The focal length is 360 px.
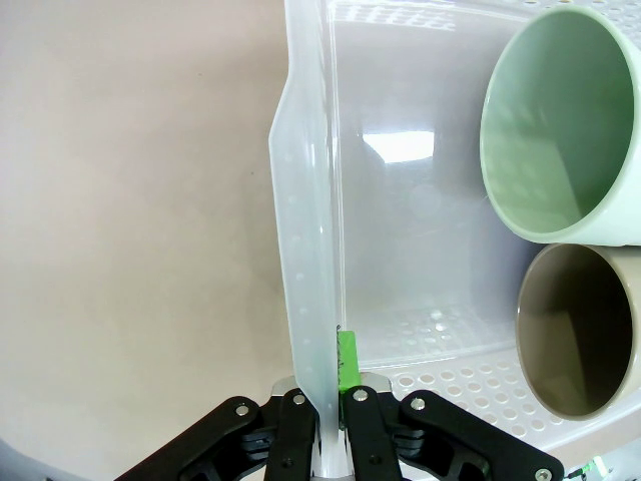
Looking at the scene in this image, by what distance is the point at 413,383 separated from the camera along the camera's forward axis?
19.1 cm

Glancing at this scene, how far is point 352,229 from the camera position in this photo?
0.584 ft

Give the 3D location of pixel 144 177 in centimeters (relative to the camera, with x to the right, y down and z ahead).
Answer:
(-8.9, -3.4, 16.8)

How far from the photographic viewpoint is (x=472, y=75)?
15.1 centimetres

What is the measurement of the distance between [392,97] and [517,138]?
0.206 ft

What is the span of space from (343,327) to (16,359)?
0.918 ft

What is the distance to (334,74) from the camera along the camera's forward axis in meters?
0.15

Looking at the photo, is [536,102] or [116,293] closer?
[536,102]

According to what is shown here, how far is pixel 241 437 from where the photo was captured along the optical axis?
0.285 feet

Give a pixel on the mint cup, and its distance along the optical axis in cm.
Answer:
[560, 121], 14.2 cm

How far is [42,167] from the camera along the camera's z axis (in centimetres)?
16.4

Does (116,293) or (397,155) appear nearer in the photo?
(397,155)

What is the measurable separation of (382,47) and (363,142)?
45 millimetres

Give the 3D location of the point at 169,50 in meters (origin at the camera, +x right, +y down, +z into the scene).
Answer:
(-0.071, -0.092, 0.144)

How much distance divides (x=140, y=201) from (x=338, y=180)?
10.2cm

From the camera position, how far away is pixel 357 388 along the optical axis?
104mm

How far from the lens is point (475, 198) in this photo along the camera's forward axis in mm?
174

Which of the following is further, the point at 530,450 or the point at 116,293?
the point at 116,293
